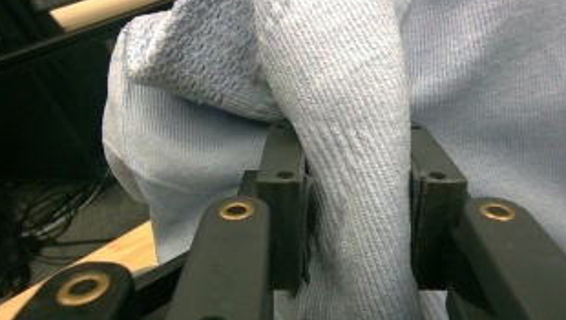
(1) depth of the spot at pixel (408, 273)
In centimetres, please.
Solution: 8.5 cm
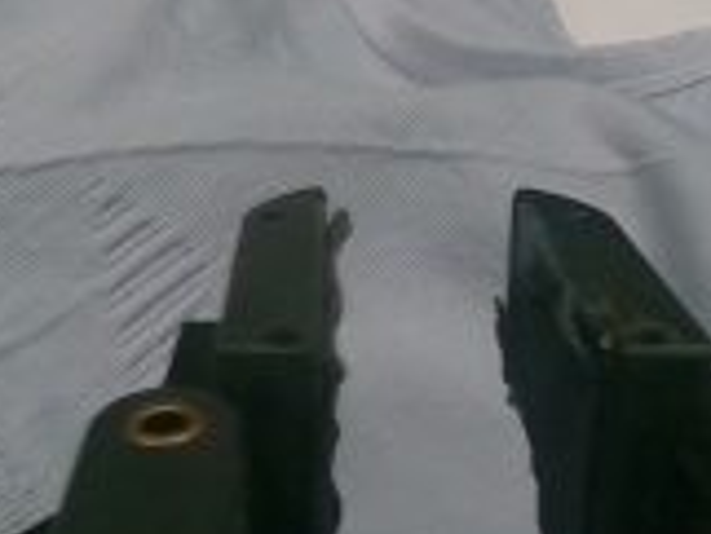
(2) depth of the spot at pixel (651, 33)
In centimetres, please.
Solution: 31.4 cm
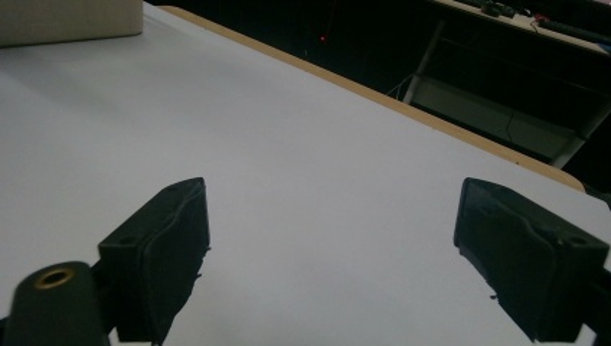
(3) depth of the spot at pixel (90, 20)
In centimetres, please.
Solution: 37.3 cm
